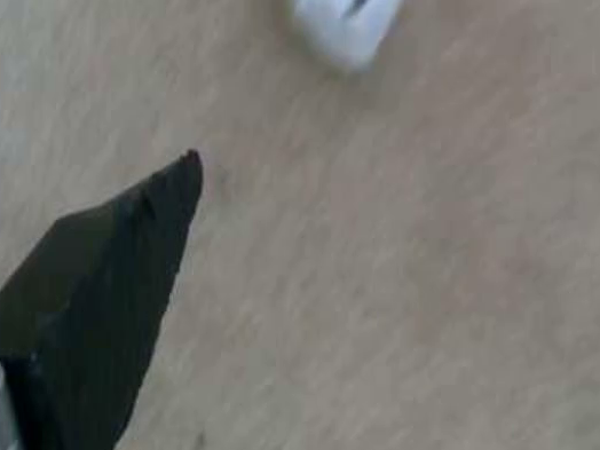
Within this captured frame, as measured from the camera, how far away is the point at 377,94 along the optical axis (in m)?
0.33

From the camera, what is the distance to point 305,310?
336 millimetres

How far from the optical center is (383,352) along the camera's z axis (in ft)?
1.11

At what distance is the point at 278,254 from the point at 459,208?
0.11m

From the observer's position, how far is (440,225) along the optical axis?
0.33m

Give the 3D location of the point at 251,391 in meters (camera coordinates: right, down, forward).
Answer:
(-0.027, 0.072, 0.340)

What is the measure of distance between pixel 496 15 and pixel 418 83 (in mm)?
58

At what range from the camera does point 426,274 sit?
336 mm

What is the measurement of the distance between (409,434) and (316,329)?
77 millimetres

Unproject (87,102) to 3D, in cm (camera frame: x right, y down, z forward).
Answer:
(-11.4, -5.1, 32.5)

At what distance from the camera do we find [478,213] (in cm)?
33.3

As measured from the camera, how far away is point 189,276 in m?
0.33

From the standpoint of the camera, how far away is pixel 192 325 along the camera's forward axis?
0.34 meters

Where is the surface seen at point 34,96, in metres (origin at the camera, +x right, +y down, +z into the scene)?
(-0.141, -0.053, 0.324)

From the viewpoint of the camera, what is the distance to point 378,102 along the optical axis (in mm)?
326

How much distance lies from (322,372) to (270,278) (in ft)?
0.17

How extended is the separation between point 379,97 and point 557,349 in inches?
6.54

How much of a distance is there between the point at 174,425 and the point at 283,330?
2.88 inches
